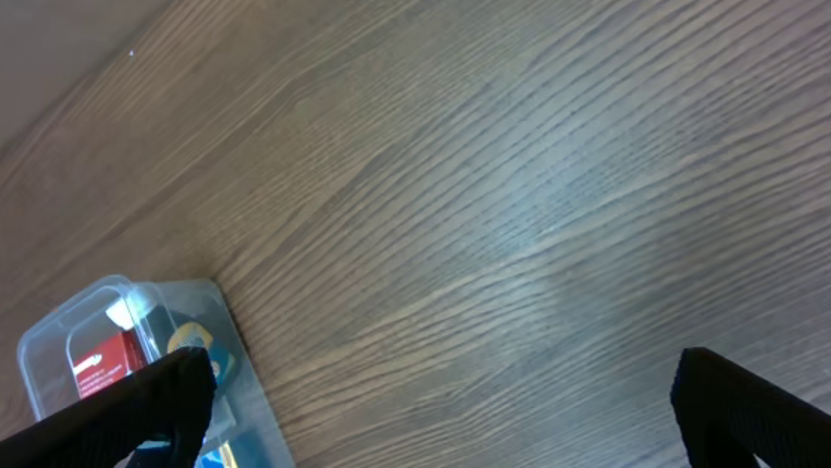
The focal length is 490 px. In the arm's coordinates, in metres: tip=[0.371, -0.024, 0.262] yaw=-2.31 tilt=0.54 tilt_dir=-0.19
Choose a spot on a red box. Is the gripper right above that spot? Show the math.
Red box: pixel (117, 358)
Going straight down, the gripper lands at: (550, 253)
Offset right in the picture ≈ -0.335 m
Offset up in the picture ≈ -0.089 m
Picture right, in the arm's axes = (cos(yaw), sin(yaw)) = (cos(-2.31), sin(-2.31)) = (-0.674, -0.739)
Picture up, in the arm's axes = (-sin(yaw), cos(yaw)) = (0.739, -0.674)
Move = offset right × picture right + offset up × picture up = -0.335 × (-0.674, -0.739) + (-0.089) × (0.739, -0.674) = (0.160, 0.308) m
Target = tip + move = (0.371, -0.024) + (0.160, 0.308) = (0.531, 0.284) m
Length of the move = √(0.160² + 0.308²) = 0.347 m
Lined up (within 0.02 m)? 0.347 ≥ 0.02, so no
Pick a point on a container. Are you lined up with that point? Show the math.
Container: pixel (144, 308)
Going straight down, the gripper lands at: (550, 253)
Offset right in the picture ≈ -0.299 m
Offset up in the picture ≈ -0.046 m
Picture right, in the arm's axes = (cos(yaw), sin(yaw)) = (cos(-2.31), sin(-2.31)) = (-0.674, -0.739)
Picture up, in the arm's axes = (-sin(yaw), cos(yaw)) = (0.739, -0.674)
Move = offset right × picture right + offset up × picture up = -0.299 × (-0.674, -0.739) + (-0.046) × (0.739, -0.674) = (0.168, 0.252) m
Target = tip + move = (0.371, -0.024) + (0.168, 0.252) = (0.539, 0.228) m
Length of the move = √(0.168² + 0.252²) = 0.303 m
Lined up (within 0.02 m)? 0.303 ≥ 0.02, so no
